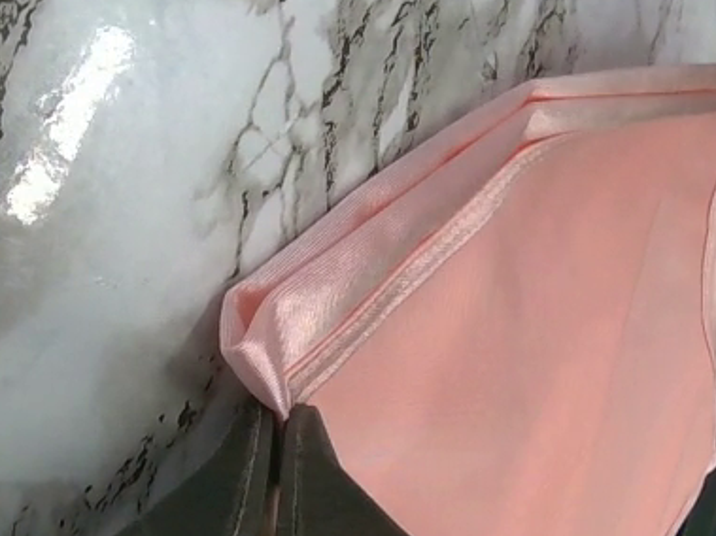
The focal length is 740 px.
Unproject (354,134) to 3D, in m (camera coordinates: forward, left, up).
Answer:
(0.163, 0.001, 0.028)

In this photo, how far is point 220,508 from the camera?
87 mm

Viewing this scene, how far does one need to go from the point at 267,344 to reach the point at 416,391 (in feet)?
0.194

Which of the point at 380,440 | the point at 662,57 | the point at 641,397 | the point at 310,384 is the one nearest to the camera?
the point at 310,384

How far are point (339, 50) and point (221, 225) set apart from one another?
0.151 feet

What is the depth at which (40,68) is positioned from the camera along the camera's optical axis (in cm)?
11.1

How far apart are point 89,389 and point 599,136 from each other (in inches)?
7.04

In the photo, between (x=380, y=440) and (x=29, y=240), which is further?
(x=380, y=440)

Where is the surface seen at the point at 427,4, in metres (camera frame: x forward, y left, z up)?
(0.176, -0.016, 0.060)

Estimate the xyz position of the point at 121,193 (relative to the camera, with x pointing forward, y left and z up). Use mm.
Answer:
(123, 39, 12)

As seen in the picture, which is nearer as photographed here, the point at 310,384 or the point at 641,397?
the point at 310,384

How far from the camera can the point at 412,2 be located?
0.172 meters

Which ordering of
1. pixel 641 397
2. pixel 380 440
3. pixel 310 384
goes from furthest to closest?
pixel 641 397
pixel 380 440
pixel 310 384

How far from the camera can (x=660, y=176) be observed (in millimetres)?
280

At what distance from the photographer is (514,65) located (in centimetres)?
20.5

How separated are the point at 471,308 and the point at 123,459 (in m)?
0.105

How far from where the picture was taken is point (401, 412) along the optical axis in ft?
0.601

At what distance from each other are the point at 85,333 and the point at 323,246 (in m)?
0.054

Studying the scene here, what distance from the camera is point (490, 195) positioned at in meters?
0.194

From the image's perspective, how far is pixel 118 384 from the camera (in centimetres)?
12.6

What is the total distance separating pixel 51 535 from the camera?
119 millimetres

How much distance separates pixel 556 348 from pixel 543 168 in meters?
0.061
